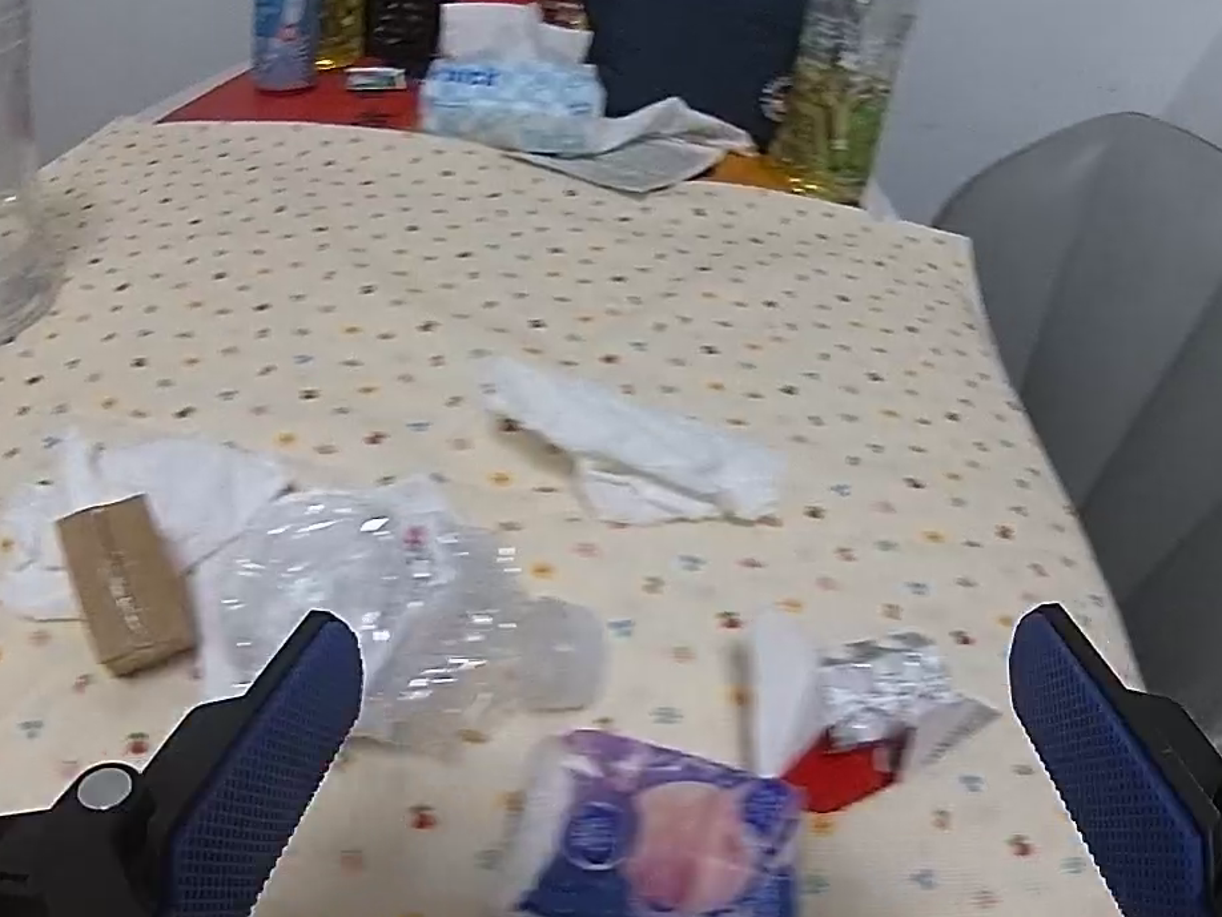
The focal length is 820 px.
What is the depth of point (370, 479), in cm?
29.2
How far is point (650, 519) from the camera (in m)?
0.303
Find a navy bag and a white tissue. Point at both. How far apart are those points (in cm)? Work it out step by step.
Navy bag: at (699, 19), depth: about 65.1 cm
White tissue: at (648, 463), depth: about 29.8 cm
Offset across the image: about 34.4 cm
Depth offset = 65.1 - 29.8 = 35.3 cm
Straight-line distance = sqrt(offset across the image^2 + depth offset^2) = sqrt(34.4^2 + 35.3^2) = 49.3 cm
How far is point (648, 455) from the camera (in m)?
0.300
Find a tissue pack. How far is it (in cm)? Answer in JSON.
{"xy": [640, 848], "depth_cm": 17.9}
